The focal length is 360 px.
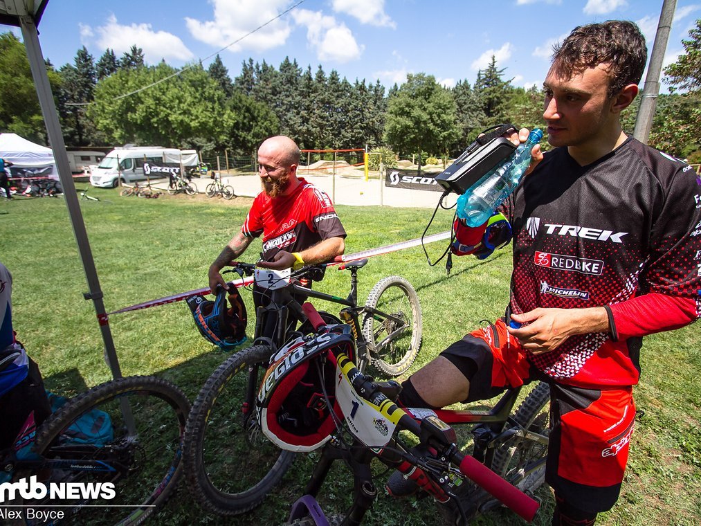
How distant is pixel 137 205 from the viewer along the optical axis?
18205 millimetres

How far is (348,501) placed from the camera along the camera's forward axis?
2488mm

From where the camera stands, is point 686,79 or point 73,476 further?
point 686,79

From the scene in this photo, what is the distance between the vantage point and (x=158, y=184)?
27.4 m

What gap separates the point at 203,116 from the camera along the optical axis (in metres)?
40.5

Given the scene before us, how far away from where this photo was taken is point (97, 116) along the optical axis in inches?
1605

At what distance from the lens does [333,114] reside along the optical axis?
204 ft

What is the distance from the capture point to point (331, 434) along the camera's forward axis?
58.8 inches

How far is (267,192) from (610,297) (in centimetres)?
266

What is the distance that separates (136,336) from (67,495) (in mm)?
2969

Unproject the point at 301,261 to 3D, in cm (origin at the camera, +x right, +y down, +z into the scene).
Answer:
(-36, -1, 272)

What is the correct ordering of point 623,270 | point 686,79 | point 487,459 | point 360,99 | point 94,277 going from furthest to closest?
point 360,99, point 686,79, point 94,277, point 487,459, point 623,270

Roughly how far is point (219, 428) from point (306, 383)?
1876 mm

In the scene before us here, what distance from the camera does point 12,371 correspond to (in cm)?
213

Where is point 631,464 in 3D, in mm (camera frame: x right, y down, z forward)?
(2286, 1632, 2812)

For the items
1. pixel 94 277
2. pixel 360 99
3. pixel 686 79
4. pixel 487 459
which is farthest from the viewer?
pixel 360 99

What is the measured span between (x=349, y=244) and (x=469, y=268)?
3177 mm

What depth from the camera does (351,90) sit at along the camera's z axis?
64.7 metres

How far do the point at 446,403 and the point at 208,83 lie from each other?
2034 inches

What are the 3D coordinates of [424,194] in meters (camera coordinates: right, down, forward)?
(4.05, -3.72, 19.27)

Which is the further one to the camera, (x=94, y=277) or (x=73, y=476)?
(x=94, y=277)

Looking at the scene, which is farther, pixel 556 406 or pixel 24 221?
pixel 24 221

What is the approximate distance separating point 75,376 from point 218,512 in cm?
285
